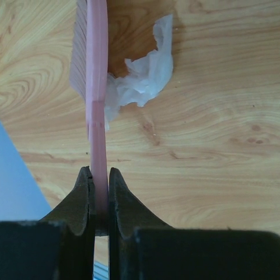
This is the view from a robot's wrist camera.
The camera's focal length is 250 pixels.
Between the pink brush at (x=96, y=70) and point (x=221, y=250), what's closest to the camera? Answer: It looks like point (x=221, y=250) is nearer.
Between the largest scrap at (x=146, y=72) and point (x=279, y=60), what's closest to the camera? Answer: It looks like point (x=279, y=60) is nearer.
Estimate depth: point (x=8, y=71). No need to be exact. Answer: Depth: 33 centimeters.
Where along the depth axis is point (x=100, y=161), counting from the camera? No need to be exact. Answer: Roughly 11 centimeters from the viewpoint.
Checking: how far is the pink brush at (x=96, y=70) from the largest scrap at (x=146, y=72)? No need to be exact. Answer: The distance is about 9 centimeters.
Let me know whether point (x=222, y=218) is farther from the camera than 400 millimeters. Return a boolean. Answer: False
